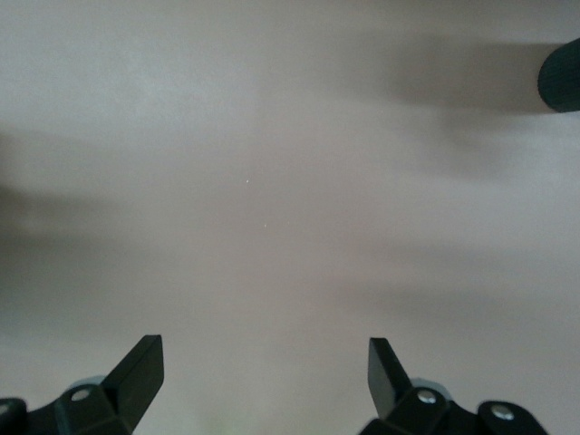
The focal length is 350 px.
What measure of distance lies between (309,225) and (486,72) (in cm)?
34.6

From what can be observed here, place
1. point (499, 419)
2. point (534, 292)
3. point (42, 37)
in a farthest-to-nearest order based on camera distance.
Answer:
1. point (534, 292)
2. point (42, 37)
3. point (499, 419)

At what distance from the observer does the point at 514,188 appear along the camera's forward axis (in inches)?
21.22

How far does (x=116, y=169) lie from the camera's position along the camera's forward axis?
0.557 m

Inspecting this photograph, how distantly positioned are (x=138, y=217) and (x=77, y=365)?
0.307 m

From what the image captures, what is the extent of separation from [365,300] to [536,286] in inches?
11.00

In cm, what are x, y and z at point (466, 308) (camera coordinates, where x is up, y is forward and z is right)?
(-14.9, 57.9, 28.9)

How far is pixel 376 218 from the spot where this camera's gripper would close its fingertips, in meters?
0.422

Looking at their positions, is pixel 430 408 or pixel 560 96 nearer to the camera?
pixel 430 408

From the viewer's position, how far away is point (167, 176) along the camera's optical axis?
0.556 metres

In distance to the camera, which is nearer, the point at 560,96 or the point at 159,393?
the point at 560,96

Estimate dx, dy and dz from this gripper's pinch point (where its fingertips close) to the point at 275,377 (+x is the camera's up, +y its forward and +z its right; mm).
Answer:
(-221, 454, -18)

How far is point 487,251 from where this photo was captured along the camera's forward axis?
56.0 cm

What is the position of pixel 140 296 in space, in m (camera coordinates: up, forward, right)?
(-0.133, 0.598, -0.259)

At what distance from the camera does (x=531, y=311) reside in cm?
57.6

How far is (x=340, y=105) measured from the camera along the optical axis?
526 millimetres

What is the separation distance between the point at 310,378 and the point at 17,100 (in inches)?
25.96

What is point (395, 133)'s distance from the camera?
53.0 centimetres

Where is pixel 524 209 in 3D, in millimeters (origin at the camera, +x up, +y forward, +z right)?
(14, 545, 363)

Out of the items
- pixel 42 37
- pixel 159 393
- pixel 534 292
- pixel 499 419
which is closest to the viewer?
pixel 499 419

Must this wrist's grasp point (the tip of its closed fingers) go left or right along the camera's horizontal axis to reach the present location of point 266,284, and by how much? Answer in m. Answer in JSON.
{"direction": "left", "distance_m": 0.032}

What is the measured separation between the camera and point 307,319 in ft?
1.949

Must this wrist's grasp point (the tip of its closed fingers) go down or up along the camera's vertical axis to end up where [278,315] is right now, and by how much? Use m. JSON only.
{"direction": "down", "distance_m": 0.105}

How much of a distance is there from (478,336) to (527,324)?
8.3cm

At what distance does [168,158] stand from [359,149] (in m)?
0.298

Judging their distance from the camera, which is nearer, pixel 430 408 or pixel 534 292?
pixel 430 408

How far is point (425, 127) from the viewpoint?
52.7 cm
